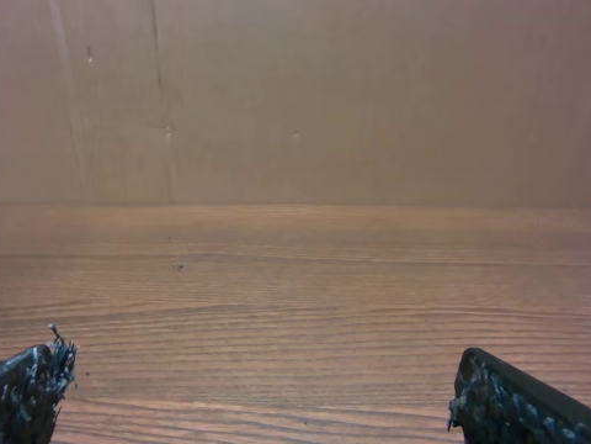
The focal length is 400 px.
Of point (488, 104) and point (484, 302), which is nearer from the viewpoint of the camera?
point (484, 302)

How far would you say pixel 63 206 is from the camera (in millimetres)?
617

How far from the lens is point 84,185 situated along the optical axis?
2.027ft

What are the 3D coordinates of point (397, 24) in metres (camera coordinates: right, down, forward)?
(0.132, -0.260, 0.533)

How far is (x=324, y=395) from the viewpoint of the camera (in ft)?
1.018

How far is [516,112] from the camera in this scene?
1.916ft

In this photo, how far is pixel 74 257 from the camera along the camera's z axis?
481 mm

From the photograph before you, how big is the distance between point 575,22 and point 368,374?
1.716 feet

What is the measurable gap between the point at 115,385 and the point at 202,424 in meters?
0.083

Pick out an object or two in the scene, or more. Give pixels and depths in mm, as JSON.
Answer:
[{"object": "brown panel", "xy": [267, 100], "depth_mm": 571}]

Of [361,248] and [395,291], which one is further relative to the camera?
[361,248]

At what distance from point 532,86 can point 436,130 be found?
0.439 feet

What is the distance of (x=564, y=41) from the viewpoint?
1.787 feet

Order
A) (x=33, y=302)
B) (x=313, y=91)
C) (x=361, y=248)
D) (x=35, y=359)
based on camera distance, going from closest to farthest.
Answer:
(x=35, y=359)
(x=33, y=302)
(x=361, y=248)
(x=313, y=91)

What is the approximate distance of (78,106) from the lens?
568mm

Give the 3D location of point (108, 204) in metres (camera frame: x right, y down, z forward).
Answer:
(-0.306, -0.029, 0.630)

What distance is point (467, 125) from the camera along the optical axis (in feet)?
1.938

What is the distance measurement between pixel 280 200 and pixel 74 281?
0.319 metres
